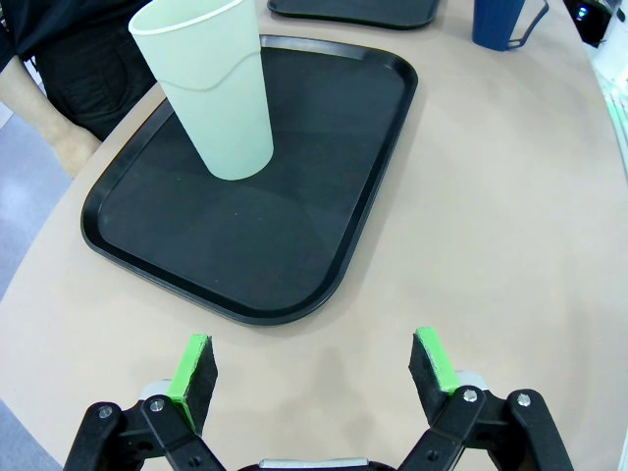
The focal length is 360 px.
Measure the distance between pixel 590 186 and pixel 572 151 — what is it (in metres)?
0.048

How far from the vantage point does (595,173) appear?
29.2 centimetres

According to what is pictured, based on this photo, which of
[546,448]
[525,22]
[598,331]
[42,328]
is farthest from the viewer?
[525,22]

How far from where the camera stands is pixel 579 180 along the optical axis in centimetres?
28.9

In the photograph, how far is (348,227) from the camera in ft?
0.916

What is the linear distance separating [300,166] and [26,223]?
1.994 meters

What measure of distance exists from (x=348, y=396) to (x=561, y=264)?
20.6cm

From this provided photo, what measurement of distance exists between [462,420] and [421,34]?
49.4cm

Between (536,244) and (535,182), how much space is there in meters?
0.071

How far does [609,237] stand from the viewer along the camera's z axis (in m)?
0.255

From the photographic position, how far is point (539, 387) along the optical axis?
0.672 feet

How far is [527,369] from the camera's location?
8.37 inches

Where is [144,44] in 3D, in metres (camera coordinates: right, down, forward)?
(-0.106, -0.124, 0.183)

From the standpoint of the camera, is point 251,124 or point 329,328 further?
point 251,124

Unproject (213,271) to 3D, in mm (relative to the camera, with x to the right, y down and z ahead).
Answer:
(-78, 23, 270)

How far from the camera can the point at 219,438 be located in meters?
0.211

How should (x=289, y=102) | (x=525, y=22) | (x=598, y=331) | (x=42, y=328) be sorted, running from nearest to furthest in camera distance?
(x=598, y=331), (x=42, y=328), (x=289, y=102), (x=525, y=22)

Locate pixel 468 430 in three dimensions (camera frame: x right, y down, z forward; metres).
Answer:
(0.040, 0.048, 0.076)

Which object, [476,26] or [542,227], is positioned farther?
[476,26]

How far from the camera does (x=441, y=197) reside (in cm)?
28.9

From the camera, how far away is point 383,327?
0.790 feet

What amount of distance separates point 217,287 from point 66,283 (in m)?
0.163
